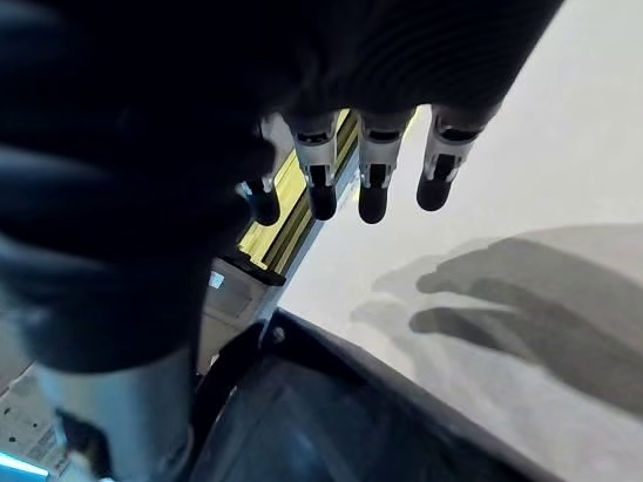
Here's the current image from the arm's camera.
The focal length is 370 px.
distance camera pixel <48, 170>
Roughly is fine. -> 6cm
Which object has the greater depth, pixel <399, 407> or pixel <8, 217>? -> pixel <399, 407>
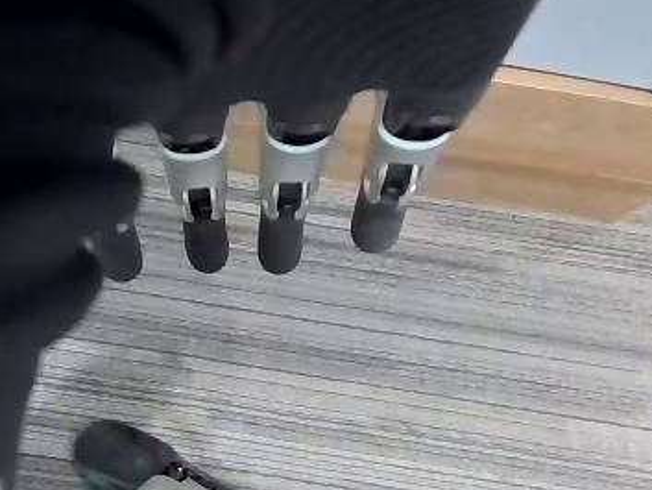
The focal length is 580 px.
distance camera pixel <194, 204>
Roughly is fine. -> 18cm
Which object has the greater depth, pixel <434, 324> or pixel <115, 348>? -> pixel <434, 324>
